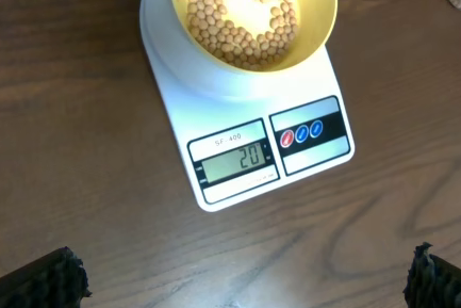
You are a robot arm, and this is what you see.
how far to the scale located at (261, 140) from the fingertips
around 20.4 cm
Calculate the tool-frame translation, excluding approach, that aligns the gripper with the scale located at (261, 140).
right by 1.1 cm and down by 4.9 cm
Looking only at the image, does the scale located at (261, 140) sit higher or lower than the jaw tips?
higher
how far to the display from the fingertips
around 19.4 cm
